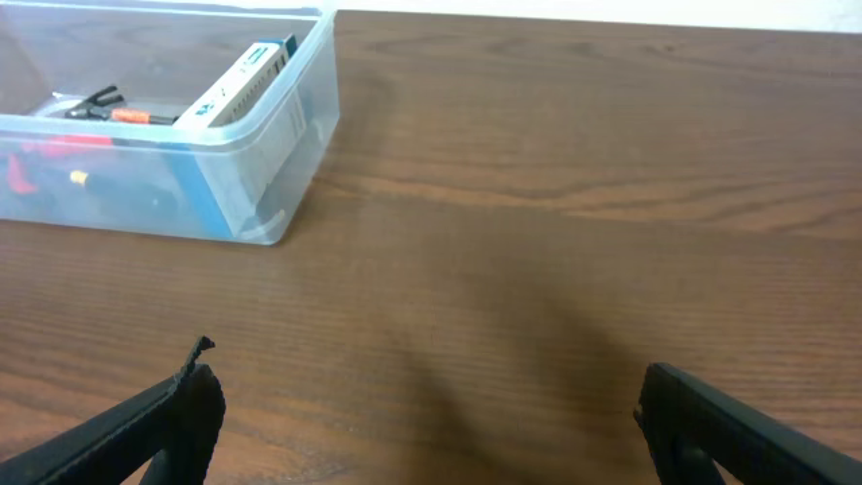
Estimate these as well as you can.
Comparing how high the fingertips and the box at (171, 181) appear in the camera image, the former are lower.
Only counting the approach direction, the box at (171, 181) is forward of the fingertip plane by 17 centimetres.
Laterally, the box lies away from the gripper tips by 15 centimetres to the left.
